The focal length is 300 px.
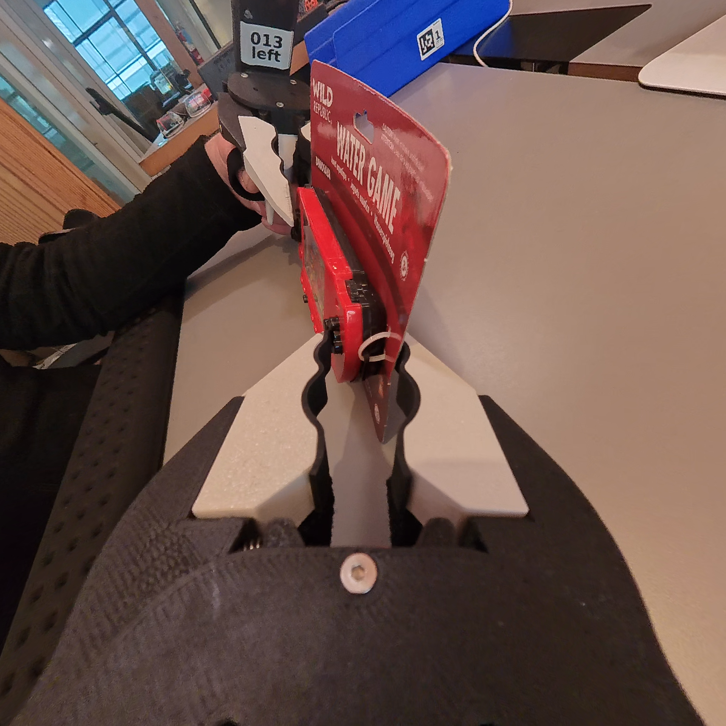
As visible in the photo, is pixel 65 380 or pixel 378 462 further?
pixel 65 380

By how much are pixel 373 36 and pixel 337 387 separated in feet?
1.742

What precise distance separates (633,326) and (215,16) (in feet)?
22.478

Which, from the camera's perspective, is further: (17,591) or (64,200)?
(64,200)

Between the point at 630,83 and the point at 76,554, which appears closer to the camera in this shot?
the point at 76,554

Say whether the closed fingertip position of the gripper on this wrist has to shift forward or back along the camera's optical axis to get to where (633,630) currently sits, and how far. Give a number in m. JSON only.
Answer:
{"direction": "back", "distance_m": 0.106}

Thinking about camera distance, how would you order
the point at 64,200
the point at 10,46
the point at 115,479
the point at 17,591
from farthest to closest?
the point at 10,46
the point at 64,200
the point at 17,591
the point at 115,479

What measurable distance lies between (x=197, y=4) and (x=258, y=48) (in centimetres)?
653.4

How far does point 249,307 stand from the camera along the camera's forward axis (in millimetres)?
331

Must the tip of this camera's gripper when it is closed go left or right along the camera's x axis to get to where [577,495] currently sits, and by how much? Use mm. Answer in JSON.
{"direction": "right", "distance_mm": 46}

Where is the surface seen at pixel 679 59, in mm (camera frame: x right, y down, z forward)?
(255, -245, 246)

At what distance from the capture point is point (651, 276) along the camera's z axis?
0.166 meters

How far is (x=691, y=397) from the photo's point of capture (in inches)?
5.19

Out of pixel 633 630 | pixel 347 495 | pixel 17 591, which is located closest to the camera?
pixel 633 630

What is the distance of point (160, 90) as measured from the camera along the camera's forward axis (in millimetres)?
4150

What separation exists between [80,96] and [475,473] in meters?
5.848

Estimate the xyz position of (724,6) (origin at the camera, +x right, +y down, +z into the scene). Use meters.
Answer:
(0.312, -0.307, 0.263)

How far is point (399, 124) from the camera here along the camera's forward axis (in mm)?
98

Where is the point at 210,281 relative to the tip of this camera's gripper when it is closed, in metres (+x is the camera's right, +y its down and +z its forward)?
(-0.205, -0.095, 0.257)

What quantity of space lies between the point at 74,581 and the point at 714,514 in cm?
33.5

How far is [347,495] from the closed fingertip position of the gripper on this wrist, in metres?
0.093

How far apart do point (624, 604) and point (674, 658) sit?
94 millimetres

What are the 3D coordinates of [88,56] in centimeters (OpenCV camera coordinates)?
(-356.2, -397.4, 395.5)

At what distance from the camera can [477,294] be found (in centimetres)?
21.0

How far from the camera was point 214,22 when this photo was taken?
4.350 metres

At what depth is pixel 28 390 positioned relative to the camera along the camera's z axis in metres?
0.338

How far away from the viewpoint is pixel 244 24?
0.226 metres
